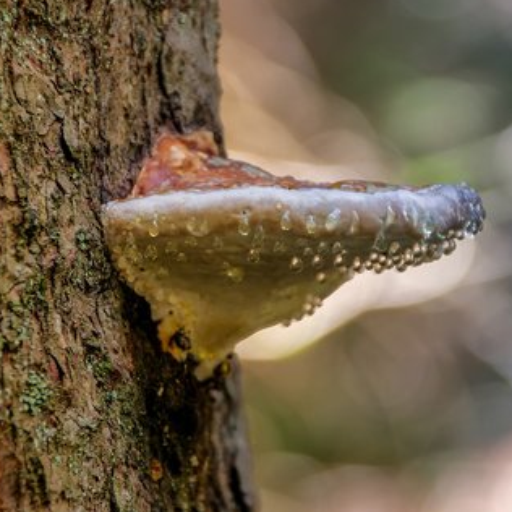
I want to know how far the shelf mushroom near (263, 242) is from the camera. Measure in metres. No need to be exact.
roughly 0.31 m
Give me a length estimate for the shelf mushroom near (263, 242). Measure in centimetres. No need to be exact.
roughly 10 cm
